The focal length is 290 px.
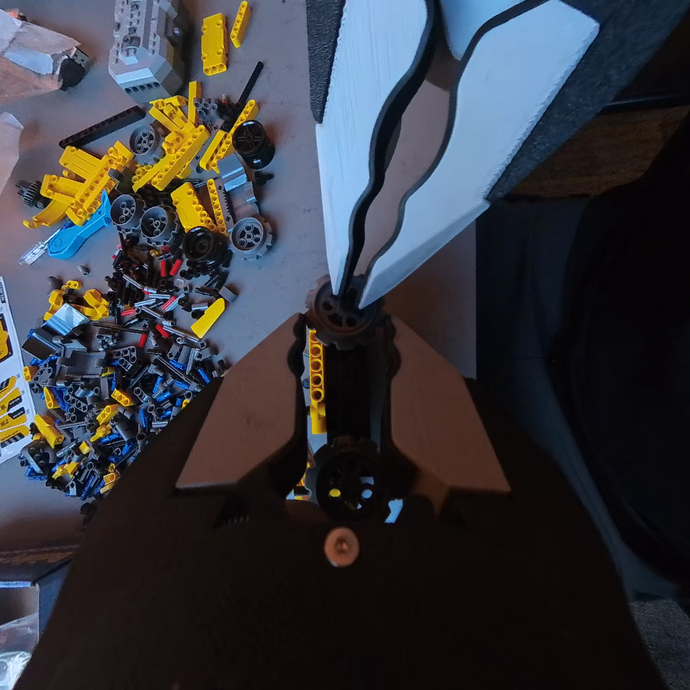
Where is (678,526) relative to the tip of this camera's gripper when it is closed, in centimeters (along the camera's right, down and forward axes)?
(24.1, 14.6, 5.7)

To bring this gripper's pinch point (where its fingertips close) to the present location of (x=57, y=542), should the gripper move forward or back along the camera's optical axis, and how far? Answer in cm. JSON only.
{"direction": "forward", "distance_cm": 10.1}

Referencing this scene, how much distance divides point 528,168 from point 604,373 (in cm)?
22.5

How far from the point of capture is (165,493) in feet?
0.20

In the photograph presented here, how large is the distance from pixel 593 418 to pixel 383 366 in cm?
20.0

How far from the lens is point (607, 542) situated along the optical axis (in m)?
0.25

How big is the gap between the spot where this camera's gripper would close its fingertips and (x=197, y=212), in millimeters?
200

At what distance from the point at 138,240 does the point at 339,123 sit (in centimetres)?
27.7

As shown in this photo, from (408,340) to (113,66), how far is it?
386 mm

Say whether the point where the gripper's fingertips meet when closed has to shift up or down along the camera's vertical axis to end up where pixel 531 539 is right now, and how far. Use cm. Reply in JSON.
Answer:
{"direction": "down", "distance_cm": 5.1}

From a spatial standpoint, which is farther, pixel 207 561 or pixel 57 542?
pixel 57 542

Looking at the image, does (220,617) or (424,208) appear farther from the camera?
(424,208)

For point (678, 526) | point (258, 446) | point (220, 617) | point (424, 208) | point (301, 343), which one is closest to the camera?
point (220, 617)

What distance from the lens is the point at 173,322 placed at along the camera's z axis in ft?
0.86

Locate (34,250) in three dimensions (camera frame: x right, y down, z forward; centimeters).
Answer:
(-32.7, -10.0, 30.5)

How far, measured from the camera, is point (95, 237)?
0.973 feet

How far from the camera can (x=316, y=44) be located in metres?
0.09

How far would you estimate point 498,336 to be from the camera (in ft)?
0.95

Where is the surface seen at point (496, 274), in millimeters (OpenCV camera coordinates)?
(156, -73, 299)

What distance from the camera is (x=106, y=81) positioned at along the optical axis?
0.32 metres

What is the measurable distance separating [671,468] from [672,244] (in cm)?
15.4

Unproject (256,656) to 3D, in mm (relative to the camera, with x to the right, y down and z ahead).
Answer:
(-12, 42, 39)

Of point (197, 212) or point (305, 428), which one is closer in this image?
point (305, 428)

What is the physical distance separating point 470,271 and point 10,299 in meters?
0.46

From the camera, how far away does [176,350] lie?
0.25 meters

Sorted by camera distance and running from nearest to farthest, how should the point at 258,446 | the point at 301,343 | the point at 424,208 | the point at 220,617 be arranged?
the point at 220,617 < the point at 258,446 < the point at 424,208 < the point at 301,343

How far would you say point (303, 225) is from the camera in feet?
0.82
